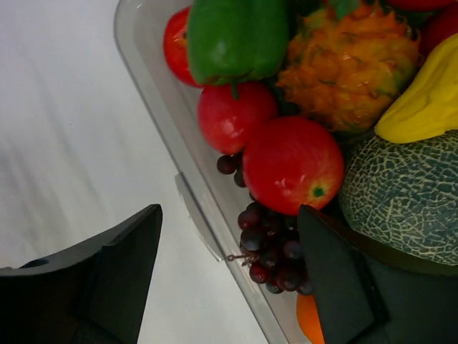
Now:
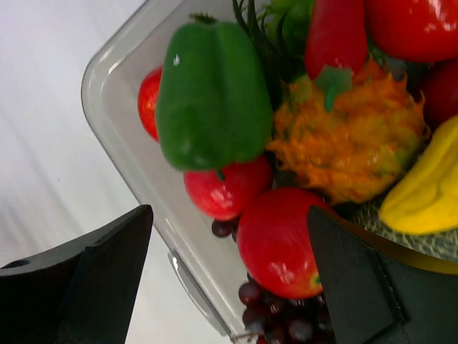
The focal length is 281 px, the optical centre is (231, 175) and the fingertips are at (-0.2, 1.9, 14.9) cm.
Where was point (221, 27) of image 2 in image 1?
out of view
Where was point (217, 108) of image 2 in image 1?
[244, 14]
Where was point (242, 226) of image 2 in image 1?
[249, 149]
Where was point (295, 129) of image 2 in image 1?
[307, 54]
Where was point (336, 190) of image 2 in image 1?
[337, 115]
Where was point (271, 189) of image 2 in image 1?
[277, 118]
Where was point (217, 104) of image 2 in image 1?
[244, 10]
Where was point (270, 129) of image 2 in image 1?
[283, 56]
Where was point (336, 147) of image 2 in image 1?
[342, 67]
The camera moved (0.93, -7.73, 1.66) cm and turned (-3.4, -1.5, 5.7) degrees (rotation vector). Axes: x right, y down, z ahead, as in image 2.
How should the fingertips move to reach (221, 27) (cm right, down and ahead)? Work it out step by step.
In image 1: out of view, so can't triangulate
Depth by eye ≈ 16.4 cm
Right of the camera = (x - centre x) × depth / focal length = (221 - 231) × 16.4 / 281 = -0.6 cm
Down from the camera = (y - centre y) × depth / focal length = (27 - 175) × 16.4 / 281 = -8.6 cm
Offset = (right, down, depth) - fingertips = (-0.6, -8.6, 16.4) - (-0.2, 1.9, 14.9) = (-0.4, -10.5, 1.5) cm
Between the fingers? no
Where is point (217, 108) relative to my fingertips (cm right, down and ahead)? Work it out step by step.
In image 1: (244, 14)
Lens distortion: small
Without the rotation = (244, 14) rotated by (3.4, 1.5, -5.7) degrees = (234, -10)
Shift in y = -10 - 108 = -118 px
Pixels from centre = -10 - 175 = -185 px
Depth = (focal length × move down - pixels from centre × move ahead) / shift = (281 × (-7.73) - (-185) × 1.66) / (-118) = (-2172.13 - (-307.1)) / (-118) = -1865.03 / (-118) = 15.8 cm
Right of the camera = (x - centre x) × depth / focal length = (217 - 231) × 15.8 / 281 = -0.8 cm
Down from the camera = (y - centre y) × depth / focal length = (108 - 175) × 15.8 / 281 = -3.8 cm
Offset = (right, down, depth) - fingertips = (-0.8, -3.8, 15.8) - (-0.2, 1.9, 14.9) = (-0.6, -5.7, 0.9) cm
Between the fingers? no
